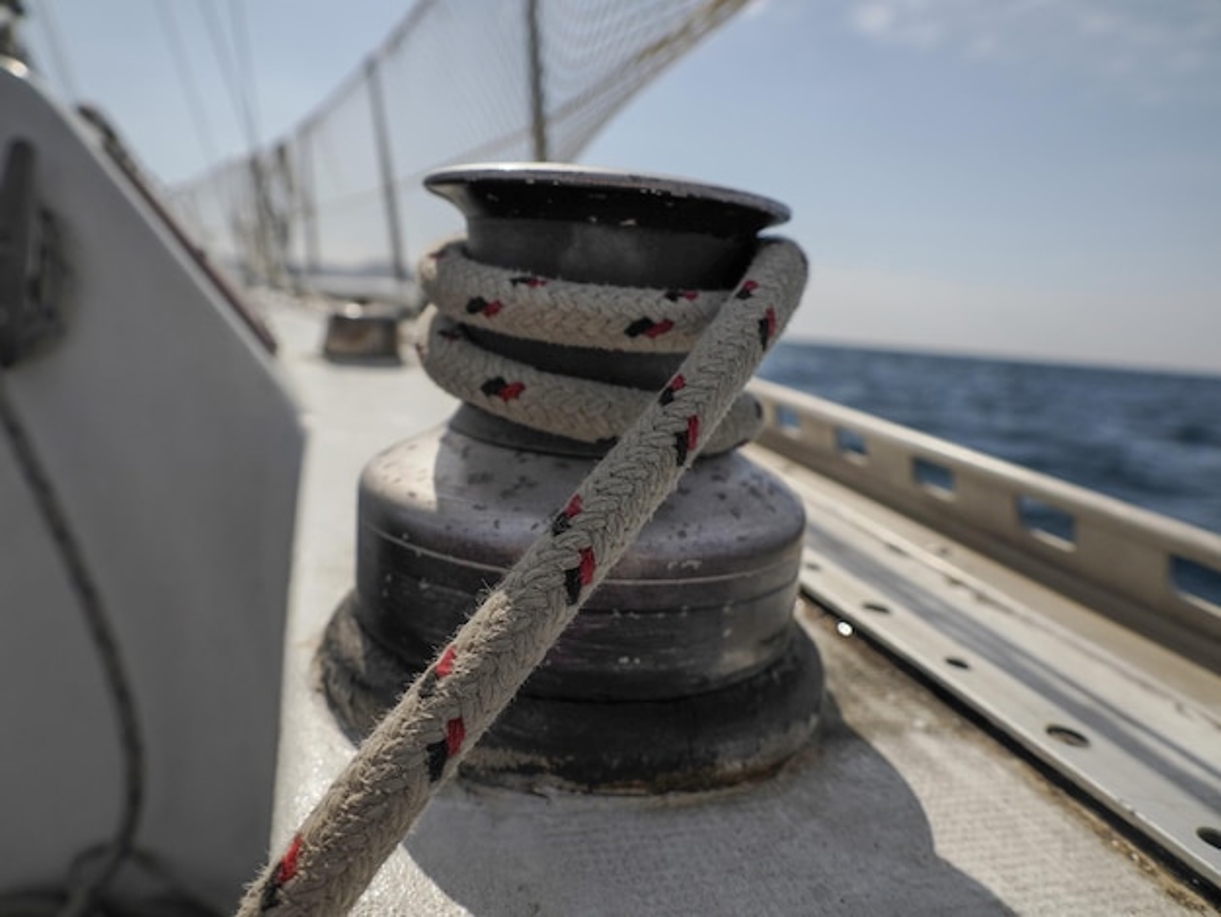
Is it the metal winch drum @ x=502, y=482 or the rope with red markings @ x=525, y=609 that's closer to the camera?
The rope with red markings
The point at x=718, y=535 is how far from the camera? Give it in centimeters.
28.2 cm
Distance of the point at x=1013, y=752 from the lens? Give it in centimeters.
32.8 cm
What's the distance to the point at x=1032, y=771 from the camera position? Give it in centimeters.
31.8 cm
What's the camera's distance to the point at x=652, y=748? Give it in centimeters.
28.4 cm
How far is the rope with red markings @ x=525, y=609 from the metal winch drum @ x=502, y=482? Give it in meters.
0.083 m
